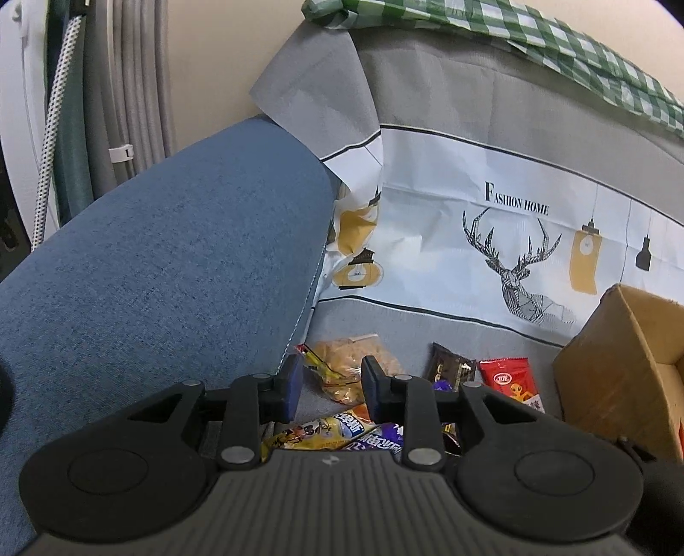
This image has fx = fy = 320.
**Find a deer-print cloth. Give the pixel, then the depth in centimetres.**
492,257, 45 centimetres

**Where in the image do you see a dark brown packet, and how far from the camera (in centimetres)?**
451,369, 28 centimetres

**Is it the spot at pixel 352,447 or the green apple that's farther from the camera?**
The camera can't see the green apple from here.

**Range to the yellow packet? Round it.**
22 centimetres

